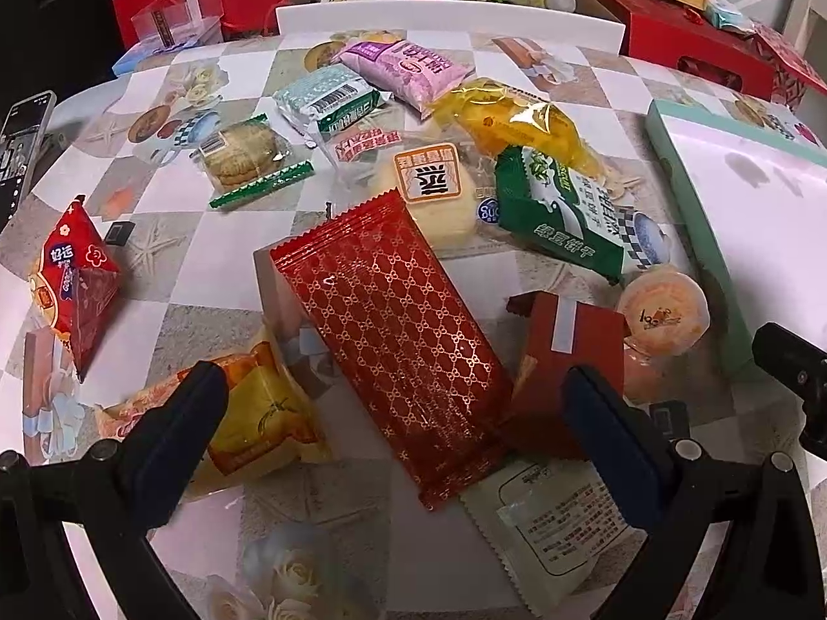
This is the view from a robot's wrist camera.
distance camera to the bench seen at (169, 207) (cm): 23.3
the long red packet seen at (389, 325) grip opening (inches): 2.1
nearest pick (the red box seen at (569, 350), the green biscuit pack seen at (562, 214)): red box
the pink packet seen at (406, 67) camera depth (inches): 10.6
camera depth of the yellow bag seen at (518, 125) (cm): 21.8
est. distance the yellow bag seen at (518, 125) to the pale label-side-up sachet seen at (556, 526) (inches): 8.2
